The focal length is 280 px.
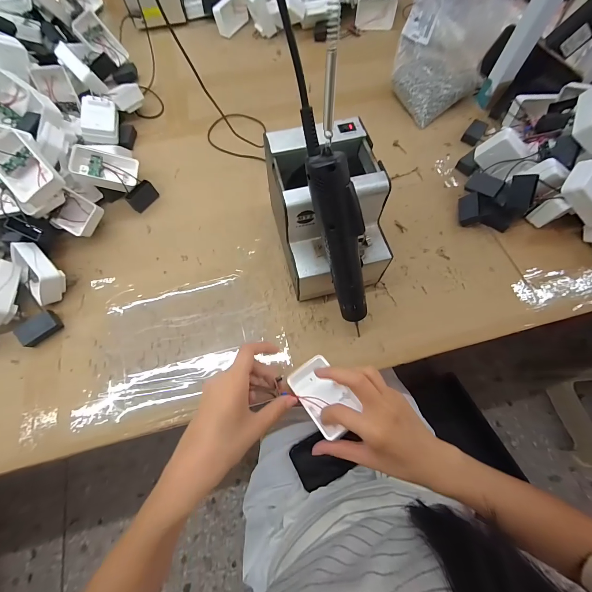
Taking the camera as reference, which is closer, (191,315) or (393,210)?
(191,315)

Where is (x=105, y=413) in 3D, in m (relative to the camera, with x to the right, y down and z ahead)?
(-0.243, 0.150, 0.363)

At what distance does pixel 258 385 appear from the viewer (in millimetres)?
319

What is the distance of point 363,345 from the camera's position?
39.5cm

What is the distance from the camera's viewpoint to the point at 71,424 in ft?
1.17

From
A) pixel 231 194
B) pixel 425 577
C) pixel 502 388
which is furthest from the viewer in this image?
pixel 502 388

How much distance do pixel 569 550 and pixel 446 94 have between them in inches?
26.94

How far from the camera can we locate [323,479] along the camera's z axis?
47.8 cm

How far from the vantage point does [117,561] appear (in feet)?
0.79

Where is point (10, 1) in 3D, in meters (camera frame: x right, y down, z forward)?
(-0.570, -0.588, 0.566)

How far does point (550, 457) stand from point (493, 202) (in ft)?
3.39

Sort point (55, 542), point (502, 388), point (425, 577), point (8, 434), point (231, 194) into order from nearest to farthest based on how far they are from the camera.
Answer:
point (425, 577) → point (8, 434) → point (231, 194) → point (55, 542) → point (502, 388)

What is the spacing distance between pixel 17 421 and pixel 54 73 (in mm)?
603

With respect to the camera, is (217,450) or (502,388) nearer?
(217,450)

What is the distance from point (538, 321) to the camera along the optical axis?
1.283 ft

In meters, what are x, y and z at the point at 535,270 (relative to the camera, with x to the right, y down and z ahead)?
(0.357, -0.038, 0.423)

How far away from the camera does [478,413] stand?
938mm

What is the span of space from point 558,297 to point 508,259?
8.4 cm

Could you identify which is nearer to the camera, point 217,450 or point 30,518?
point 217,450

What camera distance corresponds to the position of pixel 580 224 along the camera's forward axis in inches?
17.53

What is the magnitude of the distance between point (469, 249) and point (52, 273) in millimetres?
616

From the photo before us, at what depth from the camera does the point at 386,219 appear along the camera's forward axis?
0.48m

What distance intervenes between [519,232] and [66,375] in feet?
2.31
